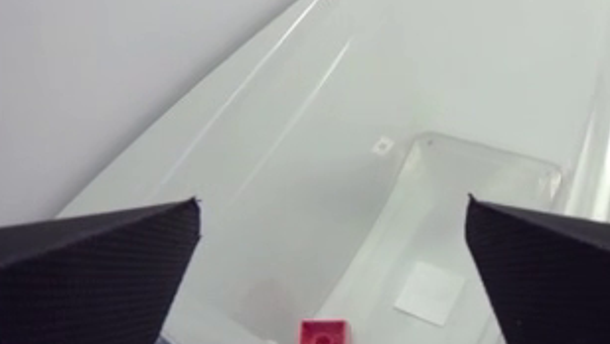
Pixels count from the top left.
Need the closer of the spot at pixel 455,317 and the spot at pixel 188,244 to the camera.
spot at pixel 188,244
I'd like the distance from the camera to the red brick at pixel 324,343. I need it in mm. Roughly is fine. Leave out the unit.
300
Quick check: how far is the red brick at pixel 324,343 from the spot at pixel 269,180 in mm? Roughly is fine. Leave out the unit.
128
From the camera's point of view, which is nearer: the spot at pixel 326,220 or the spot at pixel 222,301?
spot at pixel 222,301
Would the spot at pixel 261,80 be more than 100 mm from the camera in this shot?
yes
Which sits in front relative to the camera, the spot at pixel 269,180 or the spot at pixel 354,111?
spot at pixel 269,180
